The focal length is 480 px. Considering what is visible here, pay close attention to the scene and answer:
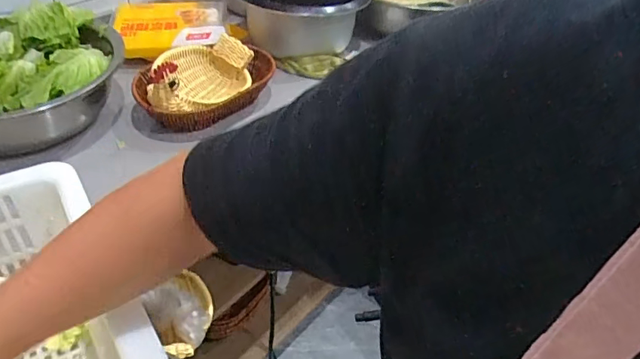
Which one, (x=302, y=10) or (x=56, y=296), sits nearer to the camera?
(x=56, y=296)

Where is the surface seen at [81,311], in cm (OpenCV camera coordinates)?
(-15.6, 8.6, 30.9)

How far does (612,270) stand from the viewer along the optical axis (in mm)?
168

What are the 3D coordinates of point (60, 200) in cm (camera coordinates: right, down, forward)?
(-26.1, 2.1, 47.0)

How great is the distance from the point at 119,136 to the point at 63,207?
9.28 inches

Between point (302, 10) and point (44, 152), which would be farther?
point (302, 10)

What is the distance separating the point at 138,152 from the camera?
2.203ft

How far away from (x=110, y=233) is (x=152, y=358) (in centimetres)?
9.6

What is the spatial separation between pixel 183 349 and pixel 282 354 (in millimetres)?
557

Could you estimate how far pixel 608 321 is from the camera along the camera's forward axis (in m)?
0.17

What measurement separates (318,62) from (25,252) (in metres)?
0.56

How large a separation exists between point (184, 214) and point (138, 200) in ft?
0.10

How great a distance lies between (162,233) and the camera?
1.006 ft

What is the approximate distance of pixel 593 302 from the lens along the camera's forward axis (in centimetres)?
17.2

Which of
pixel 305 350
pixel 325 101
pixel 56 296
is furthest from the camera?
pixel 305 350

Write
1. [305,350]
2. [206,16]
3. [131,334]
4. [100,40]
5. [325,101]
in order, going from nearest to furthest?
[325,101], [131,334], [100,40], [206,16], [305,350]

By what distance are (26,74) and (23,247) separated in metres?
0.34

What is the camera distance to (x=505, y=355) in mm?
291

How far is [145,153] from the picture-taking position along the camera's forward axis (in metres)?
0.68

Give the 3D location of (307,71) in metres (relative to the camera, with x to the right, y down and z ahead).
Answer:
(-0.024, -0.198, 0.861)

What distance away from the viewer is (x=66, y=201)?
18.63 inches

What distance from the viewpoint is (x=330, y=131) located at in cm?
28.2

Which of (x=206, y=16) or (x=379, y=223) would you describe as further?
(x=206, y=16)
